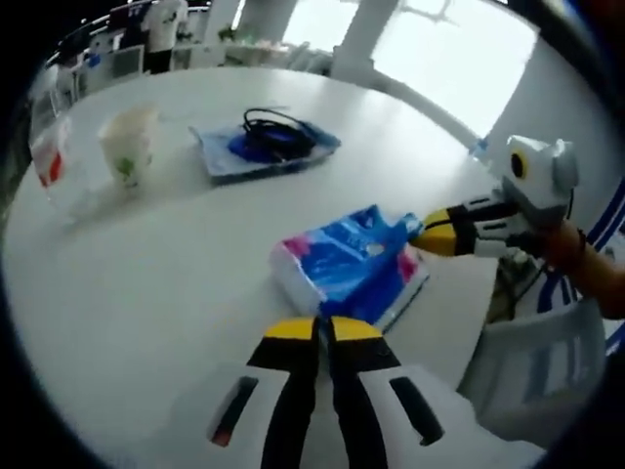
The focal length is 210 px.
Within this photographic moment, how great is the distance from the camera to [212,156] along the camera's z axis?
21.7cm

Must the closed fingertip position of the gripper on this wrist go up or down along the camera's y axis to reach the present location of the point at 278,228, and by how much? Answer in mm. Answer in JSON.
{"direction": "up", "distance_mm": 52}

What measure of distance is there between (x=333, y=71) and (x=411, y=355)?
1483mm

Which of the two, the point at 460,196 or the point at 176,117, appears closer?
the point at 176,117

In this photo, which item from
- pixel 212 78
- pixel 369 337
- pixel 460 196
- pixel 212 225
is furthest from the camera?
pixel 212 78

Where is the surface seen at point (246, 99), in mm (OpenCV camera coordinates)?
(-177, -313, 403)

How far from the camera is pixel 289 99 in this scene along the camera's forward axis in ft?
1.58

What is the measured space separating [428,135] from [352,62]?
2.830 feet

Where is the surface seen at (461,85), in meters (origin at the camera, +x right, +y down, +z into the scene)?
(1.509, -1.544, 1.414)

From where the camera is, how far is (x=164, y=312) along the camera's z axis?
0.11 meters

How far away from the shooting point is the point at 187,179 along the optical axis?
199mm

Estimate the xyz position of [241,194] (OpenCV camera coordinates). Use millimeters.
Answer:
(-85, -38, 212)

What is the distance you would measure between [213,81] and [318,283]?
0.69 m

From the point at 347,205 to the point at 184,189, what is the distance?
0.20 meters

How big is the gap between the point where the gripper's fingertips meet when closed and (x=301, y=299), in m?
0.01

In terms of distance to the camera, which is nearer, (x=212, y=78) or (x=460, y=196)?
(x=460, y=196)

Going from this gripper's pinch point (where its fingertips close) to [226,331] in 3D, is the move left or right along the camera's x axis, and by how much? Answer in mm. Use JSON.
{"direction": "left", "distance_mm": 65}

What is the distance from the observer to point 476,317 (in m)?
0.21

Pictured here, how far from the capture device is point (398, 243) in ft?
0.57

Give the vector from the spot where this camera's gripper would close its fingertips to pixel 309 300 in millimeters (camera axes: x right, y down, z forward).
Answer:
(-5, -6, 2)

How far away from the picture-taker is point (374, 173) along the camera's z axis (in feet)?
1.11

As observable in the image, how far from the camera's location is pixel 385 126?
1.948 ft

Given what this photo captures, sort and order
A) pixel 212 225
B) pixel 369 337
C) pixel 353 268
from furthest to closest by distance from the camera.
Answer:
pixel 212 225 > pixel 353 268 > pixel 369 337

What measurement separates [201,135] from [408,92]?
2504mm

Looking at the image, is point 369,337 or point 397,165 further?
point 397,165

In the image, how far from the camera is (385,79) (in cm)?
197.7

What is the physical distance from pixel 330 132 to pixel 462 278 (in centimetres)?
36.3
